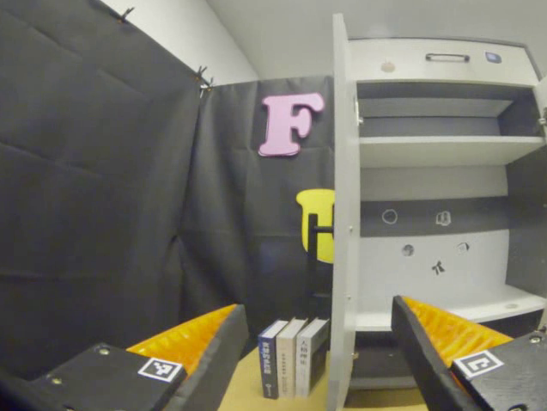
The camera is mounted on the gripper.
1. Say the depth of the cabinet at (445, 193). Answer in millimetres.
The estimated depth of the cabinet at (445, 193) from the camera is 703 mm.
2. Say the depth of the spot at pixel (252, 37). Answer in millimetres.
The estimated depth of the spot at pixel (252, 37) from the camera is 2123 mm.
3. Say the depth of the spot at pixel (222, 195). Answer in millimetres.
The estimated depth of the spot at pixel (222, 195) from the camera is 1149 mm.
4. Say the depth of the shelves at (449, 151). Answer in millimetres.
The estimated depth of the shelves at (449, 151) from the camera is 551 mm.
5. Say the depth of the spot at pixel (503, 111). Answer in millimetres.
The estimated depth of the spot at pixel (503, 111) from the camera is 574 mm.
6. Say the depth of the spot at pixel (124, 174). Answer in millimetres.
The estimated depth of the spot at pixel (124, 174) from the camera is 862 mm.
